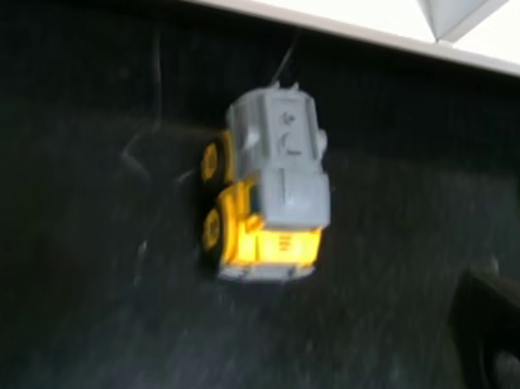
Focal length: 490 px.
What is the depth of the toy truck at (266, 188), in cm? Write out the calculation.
Actual span ≈ 11.0 cm
Edge pixels: (266, 89), (266, 280)
Span in pixels = 280 − 89 = 191 px
Distance from the camera = focal length × actual span / span in pixels = 490 × 11.0 / 191 = 28.2 cm
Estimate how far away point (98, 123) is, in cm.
31.7
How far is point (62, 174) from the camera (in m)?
0.296
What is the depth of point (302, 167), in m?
0.262
